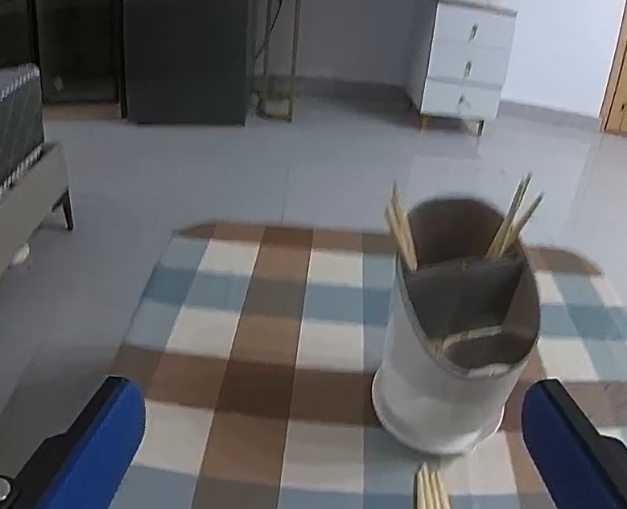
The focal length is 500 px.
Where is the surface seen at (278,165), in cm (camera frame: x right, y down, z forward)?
(-11.7, -29.4, 161.8)

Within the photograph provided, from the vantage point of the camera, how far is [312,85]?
7.527ft

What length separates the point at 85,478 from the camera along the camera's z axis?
0.08 metres

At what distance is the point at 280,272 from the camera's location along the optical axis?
565 mm

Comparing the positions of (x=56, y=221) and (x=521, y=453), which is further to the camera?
(x=56, y=221)

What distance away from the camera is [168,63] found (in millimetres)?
1708

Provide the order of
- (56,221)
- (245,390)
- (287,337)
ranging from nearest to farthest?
(245,390)
(287,337)
(56,221)

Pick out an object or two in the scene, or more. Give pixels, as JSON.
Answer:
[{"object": "white cylindrical divided utensil holder", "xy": [454, 334]}]

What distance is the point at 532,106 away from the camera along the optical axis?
7.764 ft

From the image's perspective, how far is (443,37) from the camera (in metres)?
1.74

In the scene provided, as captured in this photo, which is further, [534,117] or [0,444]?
[534,117]

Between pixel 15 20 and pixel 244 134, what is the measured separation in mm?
1130

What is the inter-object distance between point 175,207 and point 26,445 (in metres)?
0.81

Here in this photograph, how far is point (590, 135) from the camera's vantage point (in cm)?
232.2

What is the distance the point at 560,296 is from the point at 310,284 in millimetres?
309

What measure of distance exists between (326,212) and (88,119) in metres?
1.20

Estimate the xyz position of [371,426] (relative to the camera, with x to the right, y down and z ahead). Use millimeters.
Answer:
(48, 144, 396)

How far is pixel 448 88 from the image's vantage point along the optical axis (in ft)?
6.13
